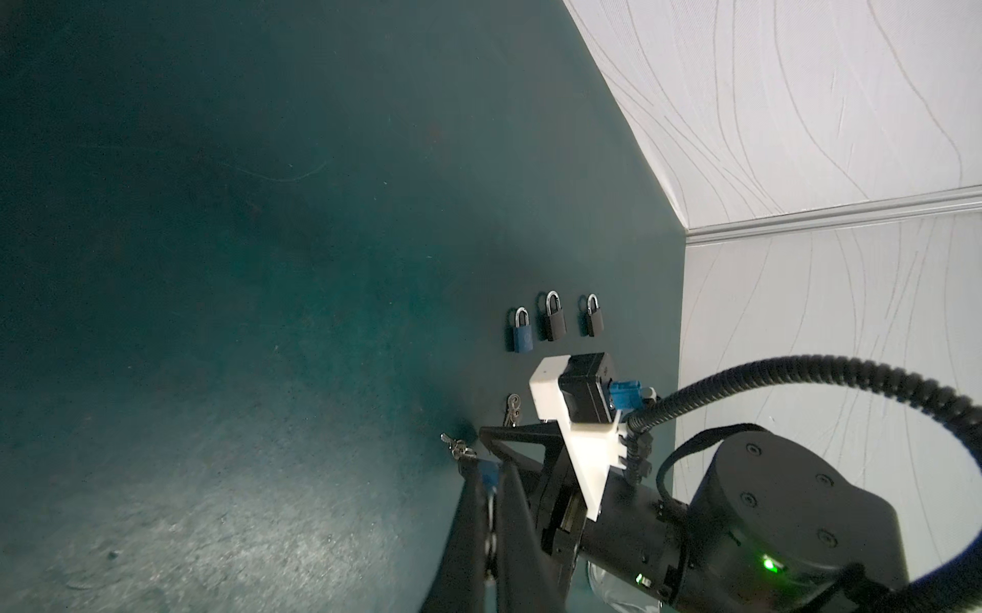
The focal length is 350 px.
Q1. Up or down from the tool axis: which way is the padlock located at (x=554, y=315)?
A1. In the tool frame, the vertical direction toward the padlock located at (x=554, y=315) is down.

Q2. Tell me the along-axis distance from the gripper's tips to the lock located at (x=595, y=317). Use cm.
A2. Along where the gripper points, the separation between its tips and the lock located at (x=595, y=317) is 33.2 centimetres.

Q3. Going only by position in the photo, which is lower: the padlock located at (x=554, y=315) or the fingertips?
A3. In the photo, the fingertips appear lower than the padlock located at (x=554, y=315).

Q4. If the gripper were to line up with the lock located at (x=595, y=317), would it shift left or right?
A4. Measured against the claw, the lock located at (x=595, y=317) lies right.

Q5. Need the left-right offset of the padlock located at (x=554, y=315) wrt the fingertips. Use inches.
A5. I need to move sideways to line up with the padlock located at (x=554, y=315), and the move is 3.2 inches right.

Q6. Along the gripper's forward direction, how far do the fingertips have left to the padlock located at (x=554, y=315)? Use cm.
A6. The approach-axis offset between the TCP and the padlock located at (x=554, y=315) is 27.2 centimetres.

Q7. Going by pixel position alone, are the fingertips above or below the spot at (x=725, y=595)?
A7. The fingertips appear above the spot at (x=725, y=595) in the photo.

